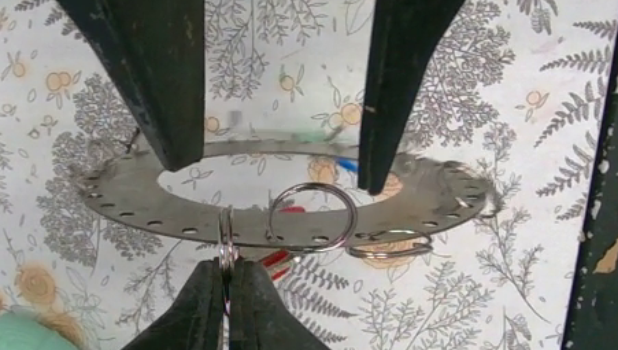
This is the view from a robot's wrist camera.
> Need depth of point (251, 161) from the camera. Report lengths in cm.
About 36.4 cm.
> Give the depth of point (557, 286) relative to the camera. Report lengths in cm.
About 37.6 cm.
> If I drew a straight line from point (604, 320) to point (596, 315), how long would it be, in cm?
About 0.6 cm.
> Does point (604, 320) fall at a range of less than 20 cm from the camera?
No.
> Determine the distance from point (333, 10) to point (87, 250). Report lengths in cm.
About 22.0 cm.
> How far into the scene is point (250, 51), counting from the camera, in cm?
About 35.0 cm.
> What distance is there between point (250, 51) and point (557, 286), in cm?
About 23.5 cm.
